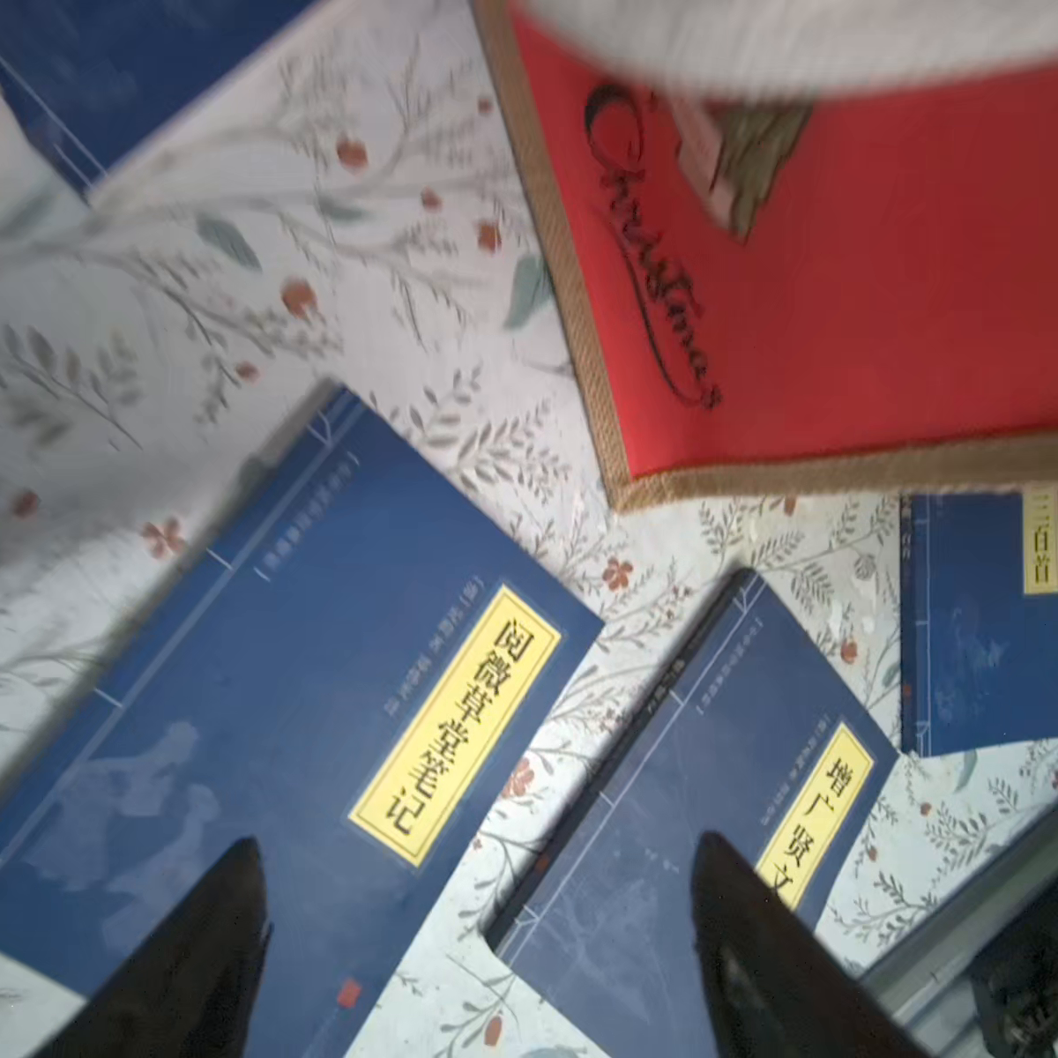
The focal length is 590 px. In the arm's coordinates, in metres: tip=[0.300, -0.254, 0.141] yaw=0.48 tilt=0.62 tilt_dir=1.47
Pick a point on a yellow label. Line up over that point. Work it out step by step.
Yellow label: pixel (424, 777)
Where the gripper would land: (349, 700)
Error right in the image ≈ 0.026 m
Error up in the image ≈ -0.027 m
Image right, in the arm's axes = (cos(yaw), sin(yaw)) = (cos(0.48), sin(0.48)) = (0.887, 0.462)
Image up, in the arm's axes = (-sin(yaw), cos(yaw)) = (-0.462, 0.887)
Move = error right · image right + error up · image up = 0.026 · (0.887, 0.462) + (-0.027) · (-0.462, 0.887) = (0.036, -0.012) m
New position = tip + move = (0.300, -0.254) + (0.036, -0.012) = (0.336, -0.266) m
Length of the move = √(0.036² + (-0.012)²) = 0.038 m
Lined up to begin with (within 0.02 m)? 0.038 ≥ 0.02, so no
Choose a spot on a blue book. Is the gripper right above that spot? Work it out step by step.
Blue book: pixel (318, 711)
Where the gripper would land: (349, 700)
Error right in the image ≈ -0.010 m
Error up in the image ≈ -0.003 m
Image right, in the arm's axes = (cos(yaw), sin(yaw)) = (cos(0.48), sin(0.48)) = (0.887, 0.462)
Image up, in the arm's axes = (-sin(yaw), cos(yaw)) = (-0.462, 0.887)
Move = error right · image right + error up · image up = -0.010 · (0.887, 0.462) + (-0.003) · (-0.462, 0.887) = (-0.007, -0.007) m
New position = tip + move = (0.300, -0.254) + (-0.007, -0.007) = (0.293, -0.261) m
Length of the move = √((-0.007)² + (-0.007)²) = 0.010 m
Lined up (within 0.02 m)? 0.010 < 0.02, so yes
